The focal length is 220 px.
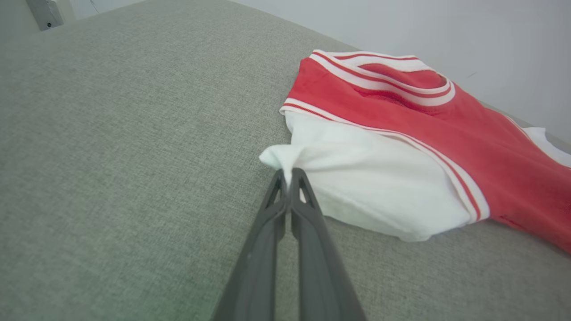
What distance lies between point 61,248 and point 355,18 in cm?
57.5

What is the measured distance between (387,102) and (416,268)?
13.4 centimetres

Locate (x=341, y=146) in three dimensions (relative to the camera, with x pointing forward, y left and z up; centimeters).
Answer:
(11.8, -3.0, 1.3)

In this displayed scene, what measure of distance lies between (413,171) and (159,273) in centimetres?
14.7

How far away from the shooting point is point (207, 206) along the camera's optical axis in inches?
4.79

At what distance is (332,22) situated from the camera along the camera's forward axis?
0.478 meters

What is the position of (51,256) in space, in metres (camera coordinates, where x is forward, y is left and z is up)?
(0.095, 0.110, -0.041)

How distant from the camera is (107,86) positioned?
0.513ft

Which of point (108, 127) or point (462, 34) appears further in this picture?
point (462, 34)

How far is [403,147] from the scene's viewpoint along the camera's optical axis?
5.46 inches

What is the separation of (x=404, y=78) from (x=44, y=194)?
10.78 inches

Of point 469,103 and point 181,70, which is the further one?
point 469,103

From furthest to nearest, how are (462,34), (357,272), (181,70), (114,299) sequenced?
(462,34)
(181,70)
(357,272)
(114,299)

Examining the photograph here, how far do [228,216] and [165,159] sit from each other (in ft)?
0.176

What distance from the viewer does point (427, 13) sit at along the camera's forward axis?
1.375ft

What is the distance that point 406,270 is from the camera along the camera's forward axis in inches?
4.85

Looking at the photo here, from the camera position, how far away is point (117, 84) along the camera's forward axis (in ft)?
0.524

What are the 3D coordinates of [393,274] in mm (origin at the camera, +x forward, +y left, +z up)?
(120, -61, -59)

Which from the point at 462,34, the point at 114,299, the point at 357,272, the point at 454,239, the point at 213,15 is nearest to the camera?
the point at 114,299

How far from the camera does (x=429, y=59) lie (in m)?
0.470

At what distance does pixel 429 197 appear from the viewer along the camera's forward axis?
126 millimetres

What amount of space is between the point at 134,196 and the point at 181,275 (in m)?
0.051

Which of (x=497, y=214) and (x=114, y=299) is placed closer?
(x=114, y=299)
